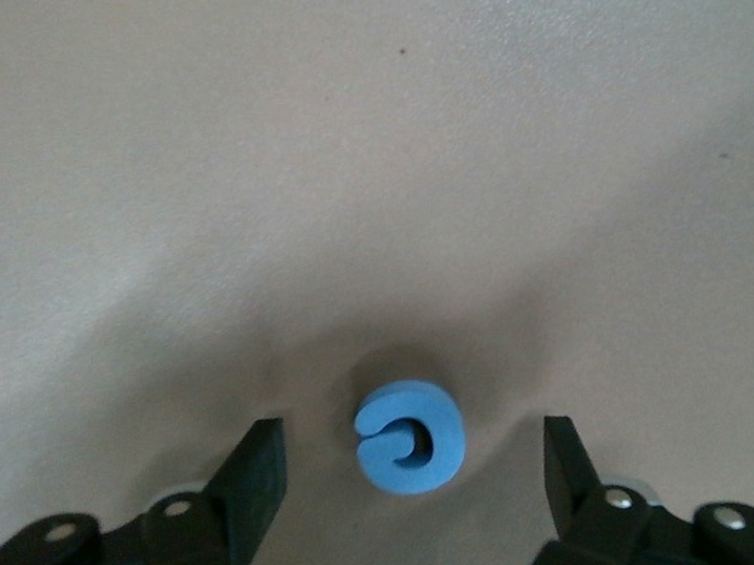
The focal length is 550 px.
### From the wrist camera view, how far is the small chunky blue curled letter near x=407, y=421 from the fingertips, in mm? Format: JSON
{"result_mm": 6}

